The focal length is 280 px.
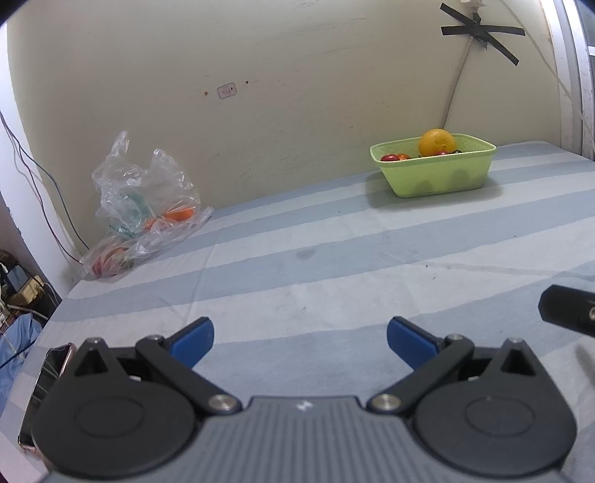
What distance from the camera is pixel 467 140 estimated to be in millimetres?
360

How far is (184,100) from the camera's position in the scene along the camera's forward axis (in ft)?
1.34

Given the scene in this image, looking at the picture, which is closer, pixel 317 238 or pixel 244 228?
pixel 317 238

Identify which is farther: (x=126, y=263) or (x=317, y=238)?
(x=126, y=263)

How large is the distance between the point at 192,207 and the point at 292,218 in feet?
0.68

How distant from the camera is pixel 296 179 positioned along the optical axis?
0.51 metres

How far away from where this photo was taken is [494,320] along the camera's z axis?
0.15 m

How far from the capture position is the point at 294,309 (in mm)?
221

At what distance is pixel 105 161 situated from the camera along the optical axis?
1.299ft

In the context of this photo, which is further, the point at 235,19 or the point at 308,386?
the point at 235,19

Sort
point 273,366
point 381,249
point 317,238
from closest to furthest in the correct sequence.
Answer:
point 273,366 < point 381,249 < point 317,238

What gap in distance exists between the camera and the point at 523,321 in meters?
0.14

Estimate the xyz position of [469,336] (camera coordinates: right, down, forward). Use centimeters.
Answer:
(10.7, 5.2, 14.8)

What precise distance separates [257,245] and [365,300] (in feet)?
0.57

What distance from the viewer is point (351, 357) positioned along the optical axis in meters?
0.17

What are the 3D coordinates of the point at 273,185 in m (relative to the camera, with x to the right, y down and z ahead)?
(-0.053, -0.129, 0.510)

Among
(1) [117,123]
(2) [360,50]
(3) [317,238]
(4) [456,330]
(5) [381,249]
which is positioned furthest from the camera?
(1) [117,123]

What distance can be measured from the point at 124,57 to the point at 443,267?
1.996ft

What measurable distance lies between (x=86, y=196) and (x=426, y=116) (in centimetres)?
73.7

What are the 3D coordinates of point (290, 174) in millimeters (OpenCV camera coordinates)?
(-21, -147, 499)

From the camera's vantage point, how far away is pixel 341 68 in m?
0.39

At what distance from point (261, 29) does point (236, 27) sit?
0.04 metres

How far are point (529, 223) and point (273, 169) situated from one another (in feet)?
1.37
